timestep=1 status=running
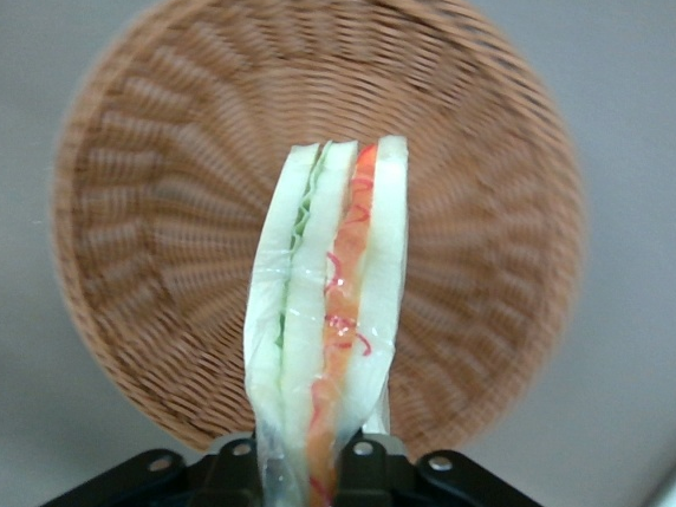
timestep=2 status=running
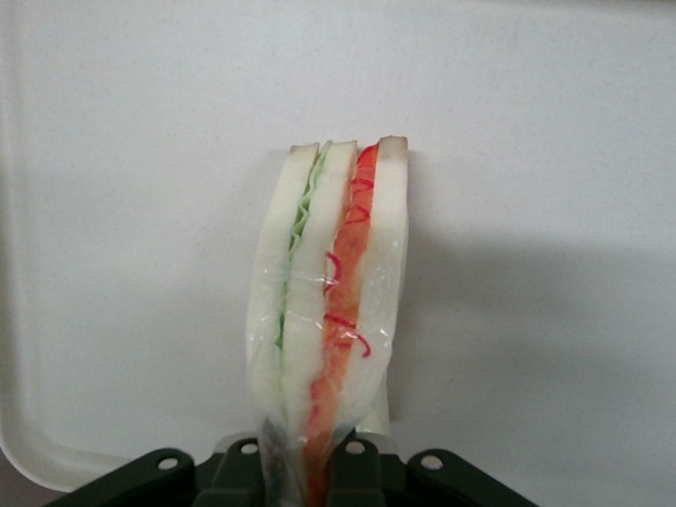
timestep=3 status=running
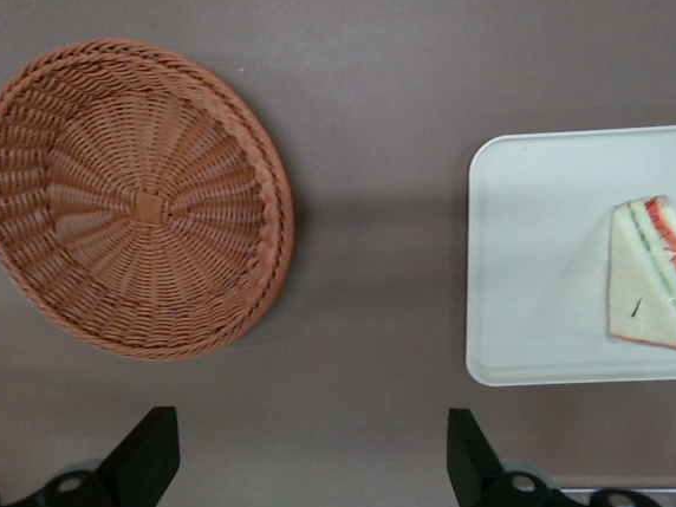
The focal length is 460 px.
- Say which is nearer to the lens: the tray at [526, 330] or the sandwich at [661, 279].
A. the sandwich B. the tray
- A.
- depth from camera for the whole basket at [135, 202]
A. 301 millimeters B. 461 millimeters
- B.
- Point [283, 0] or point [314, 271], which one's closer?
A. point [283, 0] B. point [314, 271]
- A.
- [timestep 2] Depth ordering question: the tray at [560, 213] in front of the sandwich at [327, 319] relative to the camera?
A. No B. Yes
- A.
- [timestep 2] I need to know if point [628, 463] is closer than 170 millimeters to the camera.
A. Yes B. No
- B.
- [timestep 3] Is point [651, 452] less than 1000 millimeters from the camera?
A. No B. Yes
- B.
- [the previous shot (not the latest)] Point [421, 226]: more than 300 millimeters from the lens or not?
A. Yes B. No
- B.
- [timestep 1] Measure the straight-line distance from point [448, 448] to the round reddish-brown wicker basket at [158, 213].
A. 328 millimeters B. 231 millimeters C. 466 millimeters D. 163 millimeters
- B.
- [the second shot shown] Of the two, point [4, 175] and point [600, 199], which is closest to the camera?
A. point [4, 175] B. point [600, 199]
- B.
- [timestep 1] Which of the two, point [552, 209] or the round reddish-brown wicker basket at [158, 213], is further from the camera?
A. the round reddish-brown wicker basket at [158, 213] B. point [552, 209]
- A.
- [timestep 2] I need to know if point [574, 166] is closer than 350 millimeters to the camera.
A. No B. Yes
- B.
